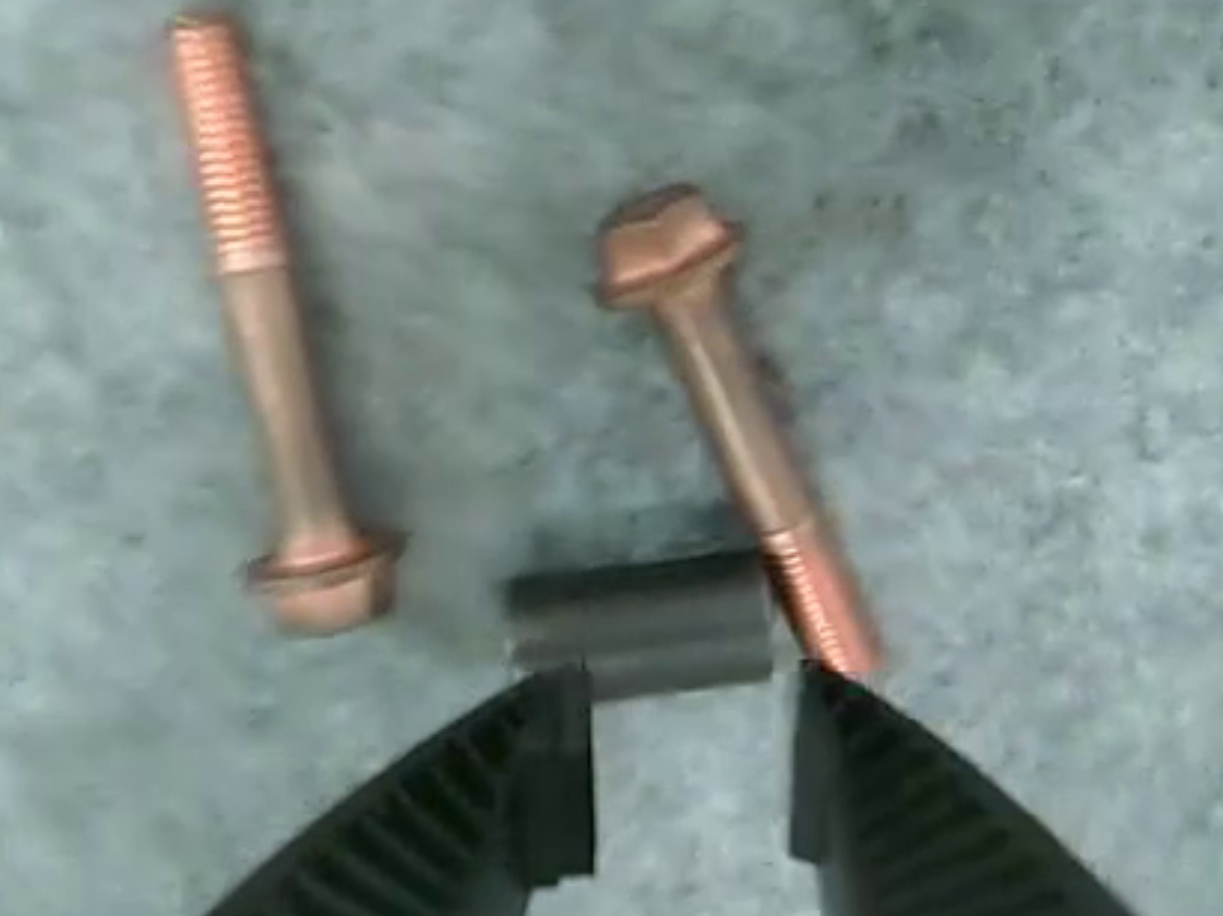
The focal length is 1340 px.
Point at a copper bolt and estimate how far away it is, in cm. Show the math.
Pixel: (323, 577)
Endpoints: (244, 55), (330, 630)
Span in pixels = √((330 − 244)² + (630 − 55)²) = 581 px
True span ≈ 7.0 cm
Depth = focal length × true span ÷ span in pixels = 1340 × 7.0 ÷ 581 = 16.1 cm
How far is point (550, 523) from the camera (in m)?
0.184
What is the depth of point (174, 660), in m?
0.183
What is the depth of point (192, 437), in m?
0.175
